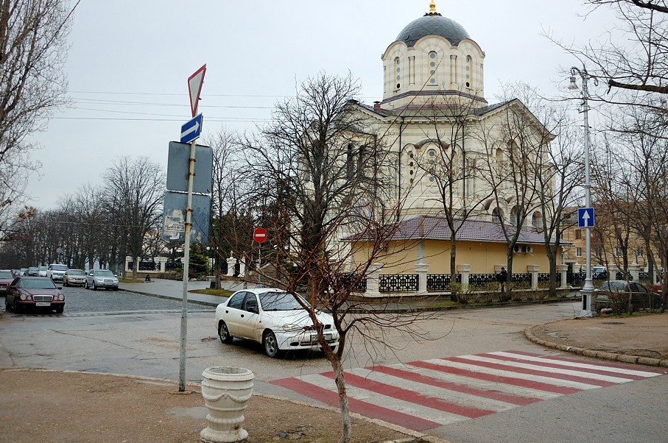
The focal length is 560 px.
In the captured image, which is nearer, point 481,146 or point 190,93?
point 190,93

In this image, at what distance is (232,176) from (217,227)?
3.90 metres

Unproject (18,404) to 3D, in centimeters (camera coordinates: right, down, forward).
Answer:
(-426, 247, 773)

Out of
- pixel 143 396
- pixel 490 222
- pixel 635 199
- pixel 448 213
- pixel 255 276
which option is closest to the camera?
pixel 255 276

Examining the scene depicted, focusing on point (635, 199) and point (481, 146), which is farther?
point (481, 146)

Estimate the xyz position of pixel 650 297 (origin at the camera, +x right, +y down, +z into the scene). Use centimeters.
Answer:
(1261, 303, 2227)

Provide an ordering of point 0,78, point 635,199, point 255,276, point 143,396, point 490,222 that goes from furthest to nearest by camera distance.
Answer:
point 490,222, point 635,199, point 0,78, point 143,396, point 255,276

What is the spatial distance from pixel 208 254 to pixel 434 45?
34.9 m

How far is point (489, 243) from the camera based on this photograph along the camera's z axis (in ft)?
122

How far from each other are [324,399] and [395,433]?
8.27ft

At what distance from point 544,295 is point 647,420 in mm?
29170

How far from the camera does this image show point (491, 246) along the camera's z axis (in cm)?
3732

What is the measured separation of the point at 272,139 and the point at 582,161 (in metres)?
18.0

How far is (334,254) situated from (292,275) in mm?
1179

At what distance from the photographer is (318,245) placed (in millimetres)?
5042

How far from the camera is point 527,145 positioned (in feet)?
115

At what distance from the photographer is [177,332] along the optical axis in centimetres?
1755

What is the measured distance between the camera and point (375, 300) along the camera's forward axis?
5.85 m

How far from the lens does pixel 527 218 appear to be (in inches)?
1989

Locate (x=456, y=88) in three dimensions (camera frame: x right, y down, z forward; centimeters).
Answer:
(997, -1078, 4532)

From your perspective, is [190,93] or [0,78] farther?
[0,78]

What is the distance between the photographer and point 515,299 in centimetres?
3305

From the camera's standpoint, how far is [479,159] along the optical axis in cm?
4280
